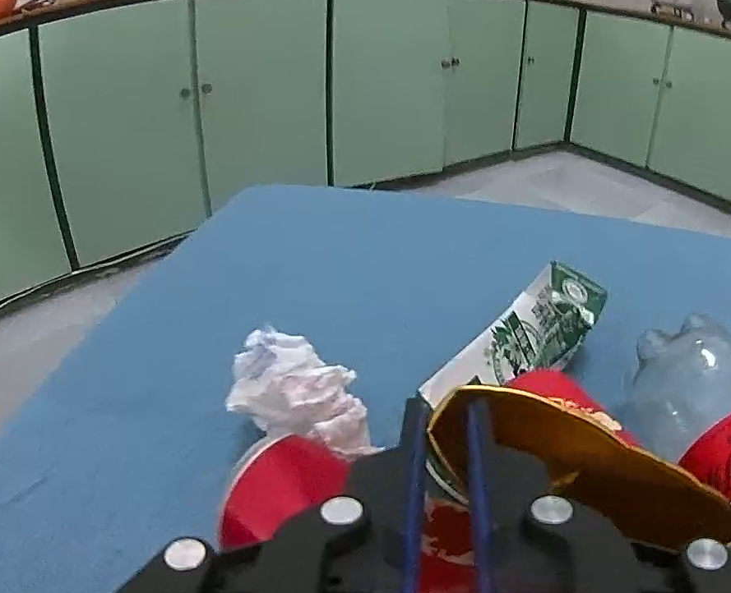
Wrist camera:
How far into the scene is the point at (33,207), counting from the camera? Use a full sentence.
The point at (33,207) is at a depth of 1146 mm.
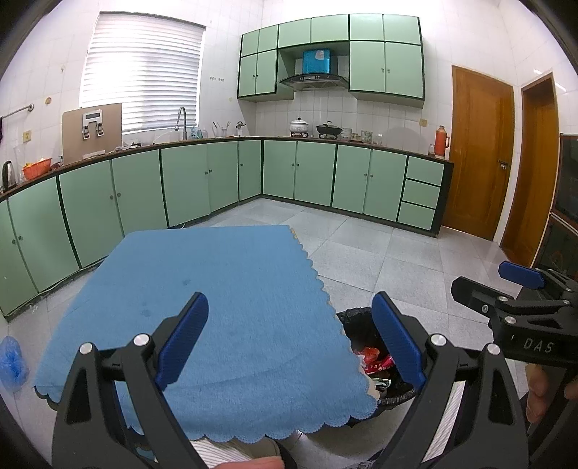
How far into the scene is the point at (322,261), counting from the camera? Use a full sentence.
The point at (322,261) is at a depth of 1513 mm.
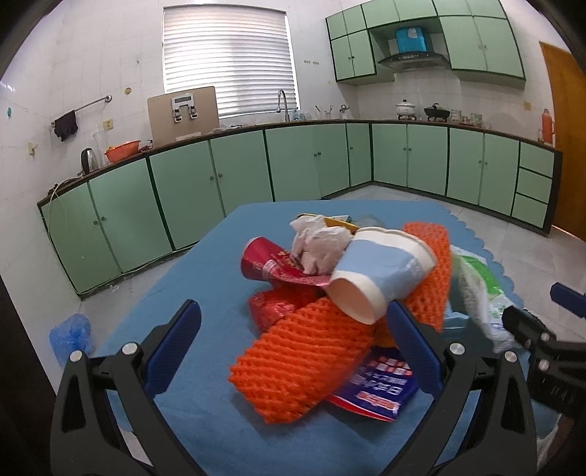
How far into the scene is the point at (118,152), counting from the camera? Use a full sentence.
The point at (118,152) is at a depth of 985 mm.
